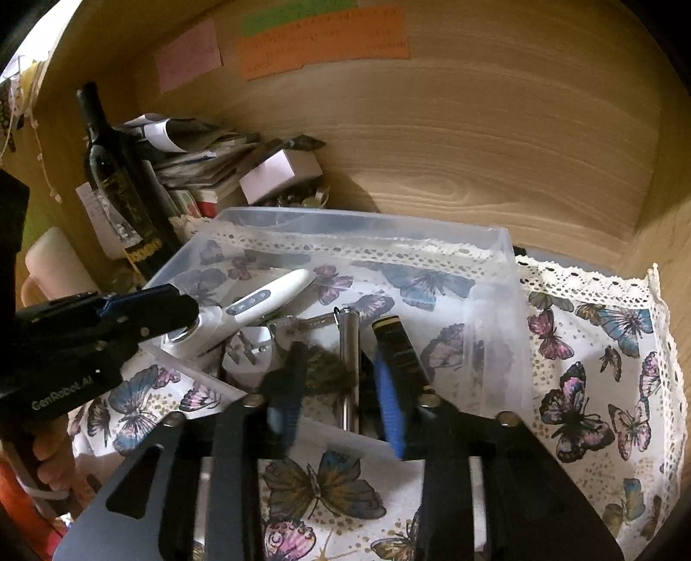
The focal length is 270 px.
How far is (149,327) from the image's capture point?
112 millimetres

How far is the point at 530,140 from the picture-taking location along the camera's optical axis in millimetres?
195

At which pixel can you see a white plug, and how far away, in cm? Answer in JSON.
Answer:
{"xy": [255, 350], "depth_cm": 17.4}

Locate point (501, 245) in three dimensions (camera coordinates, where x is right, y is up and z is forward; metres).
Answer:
(0.115, 0.029, 0.162)

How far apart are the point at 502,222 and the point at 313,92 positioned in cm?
27.2

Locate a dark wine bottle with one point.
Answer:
(117, 181)

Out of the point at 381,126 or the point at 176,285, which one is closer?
the point at 176,285

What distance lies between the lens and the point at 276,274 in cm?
27.7

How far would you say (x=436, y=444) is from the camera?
0.060m

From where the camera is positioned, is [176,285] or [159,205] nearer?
[176,285]

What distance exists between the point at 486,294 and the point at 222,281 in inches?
10.61

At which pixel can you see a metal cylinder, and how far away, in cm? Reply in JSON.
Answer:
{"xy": [349, 345], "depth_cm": 18.8}

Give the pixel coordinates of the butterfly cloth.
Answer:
[596,367]

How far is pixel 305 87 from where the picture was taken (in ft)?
0.807

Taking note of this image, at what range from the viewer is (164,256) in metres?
0.287

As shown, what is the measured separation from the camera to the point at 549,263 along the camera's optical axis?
0.209m

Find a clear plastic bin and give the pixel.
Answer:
(367, 220)

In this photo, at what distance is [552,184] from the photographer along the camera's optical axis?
0.213 meters

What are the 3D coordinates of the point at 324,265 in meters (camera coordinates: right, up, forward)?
(-0.014, 0.022, 0.276)

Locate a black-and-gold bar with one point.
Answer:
(397, 345)

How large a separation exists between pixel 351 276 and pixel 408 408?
0.621 ft

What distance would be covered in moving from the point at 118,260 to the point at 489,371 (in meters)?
0.548

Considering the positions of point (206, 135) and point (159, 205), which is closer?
point (159, 205)
